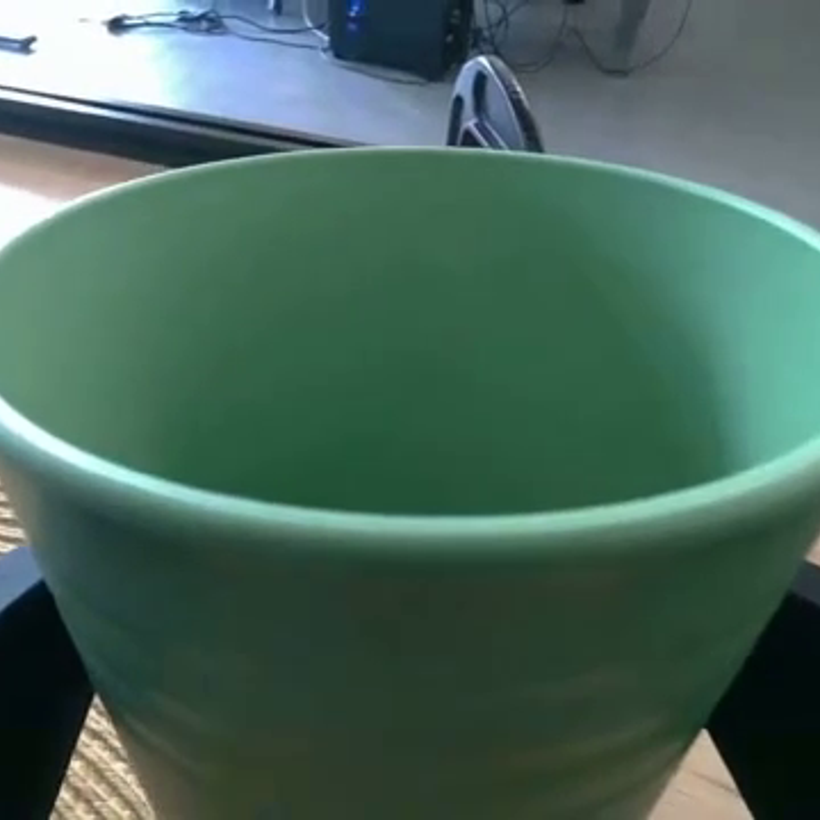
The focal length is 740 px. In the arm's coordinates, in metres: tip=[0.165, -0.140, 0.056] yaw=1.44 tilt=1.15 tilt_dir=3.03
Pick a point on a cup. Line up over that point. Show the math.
Cup: at (424, 456)
Spot straight below the gripper: (388, 756)
Offset right in the picture: about 0.006 m
Offset up in the picture: about 0.020 m
Picture right, in the arm's axes = (cos(yaw), sin(yaw)) = (cos(1.44), sin(1.44)) = (0.130, 0.991)
Picture up, in the arm's axes = (-sin(yaw), cos(yaw)) = (-0.991, 0.130)
Move = offset right * picture right + offset up * picture up = 0.006 * (0.130, 0.991) + 0.020 * (-0.991, 0.130) = (-0.019, 0.009) m
Goal = tip + move = (0.165, -0.140) + (-0.019, 0.009) = (0.146, -0.131) m
Length of the move = sqrt((-0.019)^2 + 0.009^2) = 0.021 m
Already lined up (within 0.02 m)? 0.021 >= 0.02, so no
